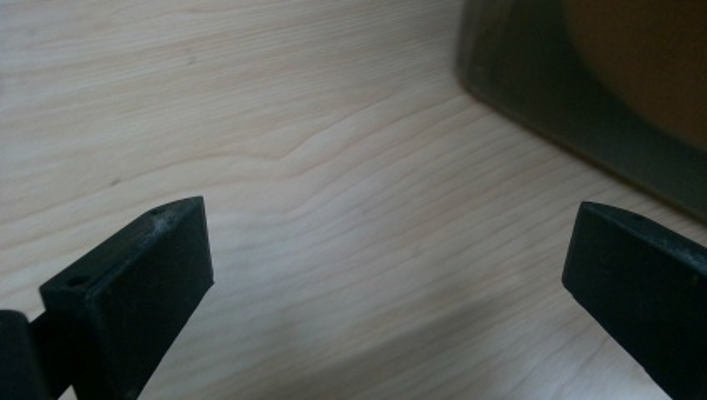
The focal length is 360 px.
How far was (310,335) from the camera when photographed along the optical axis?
0.117 metres

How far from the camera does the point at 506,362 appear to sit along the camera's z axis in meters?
0.113

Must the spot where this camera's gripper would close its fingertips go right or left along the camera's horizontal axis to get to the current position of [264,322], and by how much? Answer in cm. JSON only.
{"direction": "left", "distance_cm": 3.9}

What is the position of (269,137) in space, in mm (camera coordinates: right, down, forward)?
(-36, -27, 154)

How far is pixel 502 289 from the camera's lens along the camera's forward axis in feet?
0.403

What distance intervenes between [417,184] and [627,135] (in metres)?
0.085

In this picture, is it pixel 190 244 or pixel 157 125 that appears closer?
pixel 190 244

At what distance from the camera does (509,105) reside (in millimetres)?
159

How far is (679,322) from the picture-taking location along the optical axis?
0.060 metres

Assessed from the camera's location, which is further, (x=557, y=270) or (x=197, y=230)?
(x=557, y=270)

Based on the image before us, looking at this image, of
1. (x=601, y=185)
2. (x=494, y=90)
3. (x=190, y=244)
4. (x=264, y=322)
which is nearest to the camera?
(x=190, y=244)

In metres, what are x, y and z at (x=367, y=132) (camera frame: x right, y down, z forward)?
(0.006, -0.029, 0.154)

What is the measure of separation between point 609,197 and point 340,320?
0.112 meters

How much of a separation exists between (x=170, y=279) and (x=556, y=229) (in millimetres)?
127

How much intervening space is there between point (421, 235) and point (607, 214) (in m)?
0.065

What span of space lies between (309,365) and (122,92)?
14.9cm

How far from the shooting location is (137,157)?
151 mm

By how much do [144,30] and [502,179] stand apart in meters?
0.191

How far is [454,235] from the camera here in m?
0.132

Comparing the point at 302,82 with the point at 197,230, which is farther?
the point at 302,82

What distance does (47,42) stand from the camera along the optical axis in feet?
0.606

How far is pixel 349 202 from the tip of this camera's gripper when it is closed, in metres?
0.028

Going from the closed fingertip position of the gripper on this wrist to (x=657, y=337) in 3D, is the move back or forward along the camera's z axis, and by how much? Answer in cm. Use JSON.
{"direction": "back", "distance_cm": 4.9}

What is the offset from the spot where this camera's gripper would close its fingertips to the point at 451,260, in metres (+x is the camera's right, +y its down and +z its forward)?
(0.025, 0.014, 0.014)

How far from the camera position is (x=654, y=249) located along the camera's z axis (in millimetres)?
64

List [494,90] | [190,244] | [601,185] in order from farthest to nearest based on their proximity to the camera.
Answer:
[494,90], [601,185], [190,244]

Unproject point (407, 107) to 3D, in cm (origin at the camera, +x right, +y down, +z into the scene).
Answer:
(2.4, -4.1, 16.0)
